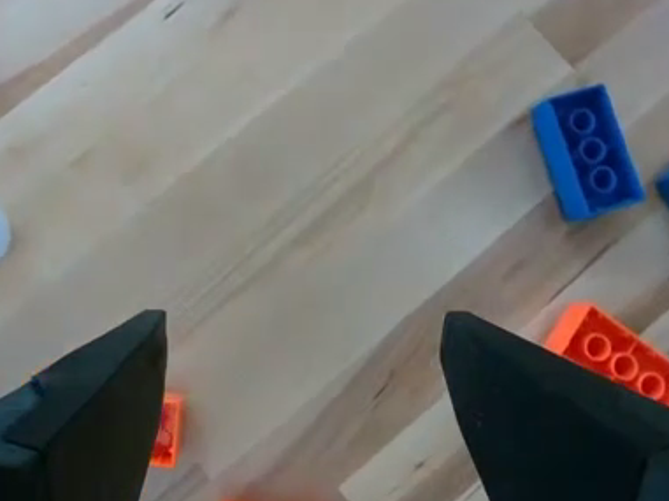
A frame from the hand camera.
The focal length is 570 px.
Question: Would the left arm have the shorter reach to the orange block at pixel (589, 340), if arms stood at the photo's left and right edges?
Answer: No

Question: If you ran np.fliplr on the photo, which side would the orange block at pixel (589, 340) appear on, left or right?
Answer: Left

